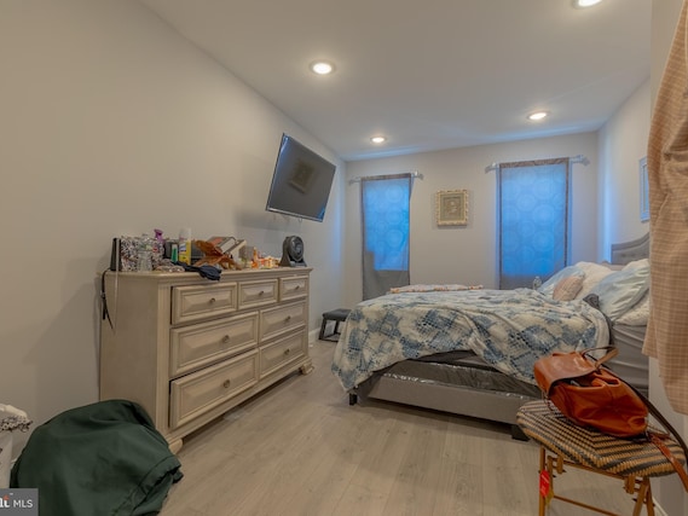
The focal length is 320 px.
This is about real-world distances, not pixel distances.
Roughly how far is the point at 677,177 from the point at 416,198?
375cm

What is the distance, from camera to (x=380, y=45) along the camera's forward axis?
2.24 m

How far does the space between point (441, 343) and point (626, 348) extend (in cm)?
98

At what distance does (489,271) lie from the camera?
4.19 meters

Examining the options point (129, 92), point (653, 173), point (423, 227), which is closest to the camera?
point (653, 173)

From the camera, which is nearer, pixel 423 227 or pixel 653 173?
pixel 653 173

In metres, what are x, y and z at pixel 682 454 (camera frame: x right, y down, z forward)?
(1.02, 0.59, 0.98)

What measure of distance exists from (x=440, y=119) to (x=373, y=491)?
3351 mm

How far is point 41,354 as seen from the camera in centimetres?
148

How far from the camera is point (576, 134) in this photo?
3821 mm

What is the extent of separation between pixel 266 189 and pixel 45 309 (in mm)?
1969

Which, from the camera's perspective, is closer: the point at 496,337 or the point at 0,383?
the point at 0,383

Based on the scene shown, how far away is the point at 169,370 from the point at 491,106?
3.46 meters

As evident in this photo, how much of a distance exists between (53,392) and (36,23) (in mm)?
1712

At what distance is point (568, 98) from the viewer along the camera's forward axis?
9.76 feet

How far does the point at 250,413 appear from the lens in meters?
2.14

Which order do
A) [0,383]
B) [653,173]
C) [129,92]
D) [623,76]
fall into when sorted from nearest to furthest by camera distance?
[653,173], [0,383], [129,92], [623,76]

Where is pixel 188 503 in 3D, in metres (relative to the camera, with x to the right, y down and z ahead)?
(-0.66, 1.04, 1.35)

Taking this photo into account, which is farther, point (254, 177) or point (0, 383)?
point (254, 177)

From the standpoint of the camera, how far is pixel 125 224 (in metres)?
1.83

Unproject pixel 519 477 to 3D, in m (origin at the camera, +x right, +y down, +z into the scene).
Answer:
(0.83, 1.05, 1.54)

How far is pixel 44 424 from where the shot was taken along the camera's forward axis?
1428 mm

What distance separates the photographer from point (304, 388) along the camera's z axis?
2.58 m
